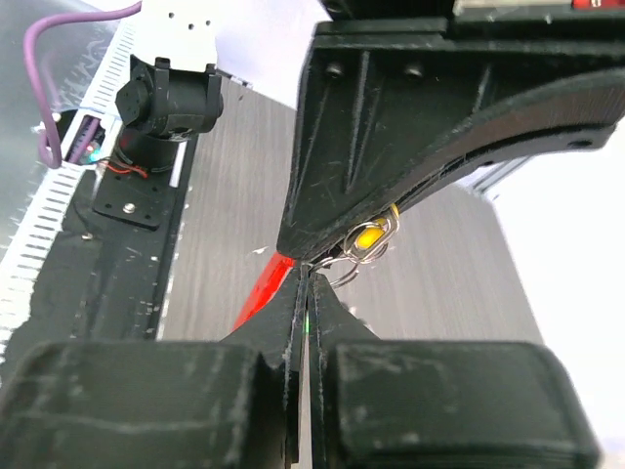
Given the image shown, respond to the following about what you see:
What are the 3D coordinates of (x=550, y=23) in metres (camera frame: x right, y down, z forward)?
(0.061, -0.054, 0.097)

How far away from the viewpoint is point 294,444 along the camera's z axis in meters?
0.078

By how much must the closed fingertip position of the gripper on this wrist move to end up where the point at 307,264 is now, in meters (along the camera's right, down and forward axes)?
(0.000, -0.006, 0.002)

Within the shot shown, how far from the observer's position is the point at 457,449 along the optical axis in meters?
0.029

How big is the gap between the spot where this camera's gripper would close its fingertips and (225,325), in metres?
0.285

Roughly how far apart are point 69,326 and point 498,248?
2.563ft

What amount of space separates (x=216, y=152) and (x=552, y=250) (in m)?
0.690

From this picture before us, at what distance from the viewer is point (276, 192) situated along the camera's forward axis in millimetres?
553

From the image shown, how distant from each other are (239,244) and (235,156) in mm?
147

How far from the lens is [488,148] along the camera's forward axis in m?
0.133

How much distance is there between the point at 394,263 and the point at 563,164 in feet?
1.612

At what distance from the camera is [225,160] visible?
0.533 meters

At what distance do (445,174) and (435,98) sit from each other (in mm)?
29

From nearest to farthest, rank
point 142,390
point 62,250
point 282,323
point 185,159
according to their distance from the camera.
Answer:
point 142,390, point 282,323, point 62,250, point 185,159

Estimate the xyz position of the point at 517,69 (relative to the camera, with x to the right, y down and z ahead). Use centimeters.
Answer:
(5.8, -4.7, 10.8)

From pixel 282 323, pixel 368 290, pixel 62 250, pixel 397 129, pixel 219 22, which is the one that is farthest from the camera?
pixel 219 22

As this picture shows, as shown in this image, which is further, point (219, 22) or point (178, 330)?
point (219, 22)

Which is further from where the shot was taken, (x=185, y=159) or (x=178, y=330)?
(x=185, y=159)

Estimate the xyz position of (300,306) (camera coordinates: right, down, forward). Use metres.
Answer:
(-0.004, 0.020, 0.105)

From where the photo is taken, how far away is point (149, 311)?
0.374 metres

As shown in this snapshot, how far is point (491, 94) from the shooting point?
0.114 m

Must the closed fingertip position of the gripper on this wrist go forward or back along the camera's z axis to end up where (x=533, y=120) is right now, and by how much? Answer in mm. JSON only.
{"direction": "back", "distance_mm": 38}

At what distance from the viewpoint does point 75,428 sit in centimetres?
3.0

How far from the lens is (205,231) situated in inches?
17.97

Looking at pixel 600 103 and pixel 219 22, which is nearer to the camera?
pixel 600 103

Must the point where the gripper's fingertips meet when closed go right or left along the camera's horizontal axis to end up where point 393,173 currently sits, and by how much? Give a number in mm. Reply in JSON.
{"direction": "right", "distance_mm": 30}
